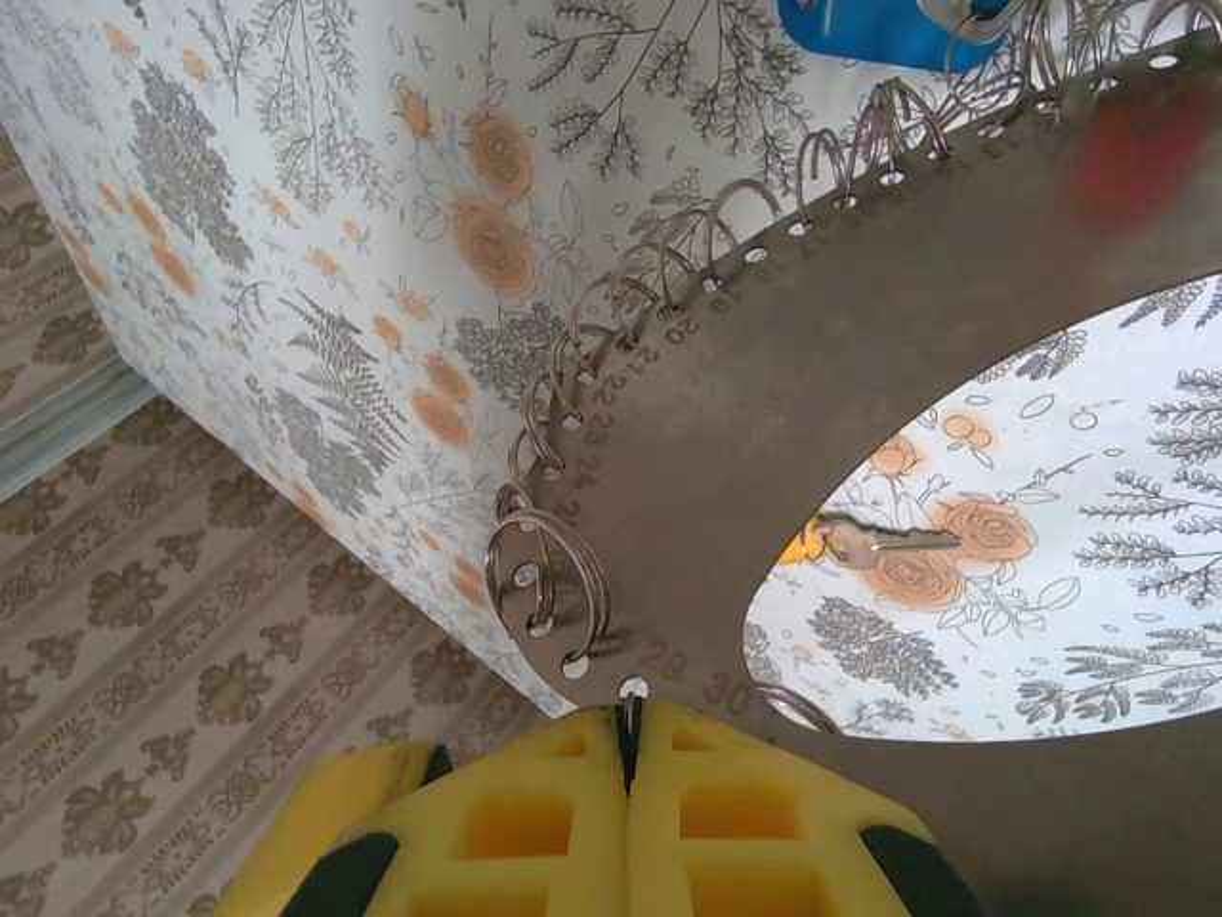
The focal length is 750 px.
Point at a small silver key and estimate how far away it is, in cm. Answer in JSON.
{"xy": [854, 545], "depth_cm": 27.8}
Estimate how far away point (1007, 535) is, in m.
0.232
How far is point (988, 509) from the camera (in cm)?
23.0
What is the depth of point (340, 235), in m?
0.341
